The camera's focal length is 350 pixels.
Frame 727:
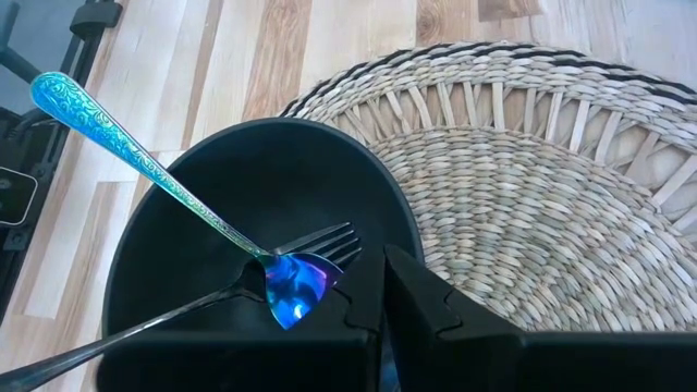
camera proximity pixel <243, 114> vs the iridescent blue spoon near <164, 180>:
iridescent blue spoon near <164, 180>
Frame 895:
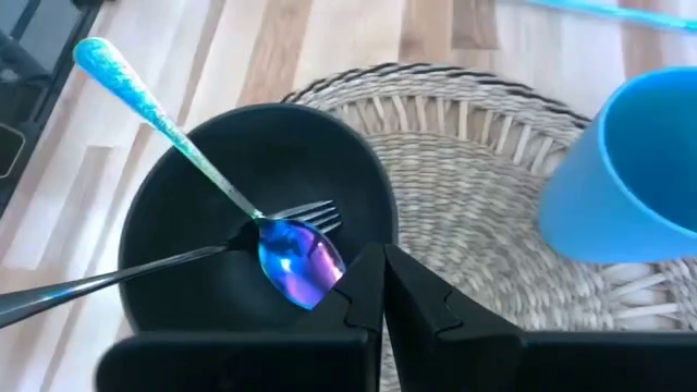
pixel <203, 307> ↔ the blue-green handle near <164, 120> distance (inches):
4.4
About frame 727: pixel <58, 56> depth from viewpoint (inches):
14.4
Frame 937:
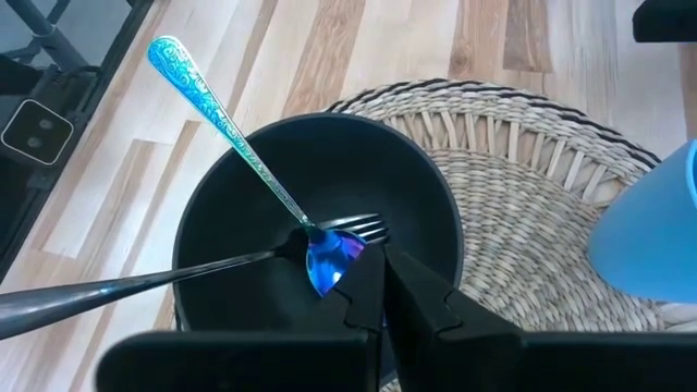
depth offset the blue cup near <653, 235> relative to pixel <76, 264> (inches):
-4.6
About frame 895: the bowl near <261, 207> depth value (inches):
9.6
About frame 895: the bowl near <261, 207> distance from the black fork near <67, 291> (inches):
4.4
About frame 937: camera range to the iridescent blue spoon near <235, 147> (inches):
8.1
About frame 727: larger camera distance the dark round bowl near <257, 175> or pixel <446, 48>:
pixel <446, 48>
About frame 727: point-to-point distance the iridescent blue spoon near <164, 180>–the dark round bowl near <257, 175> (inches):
1.8
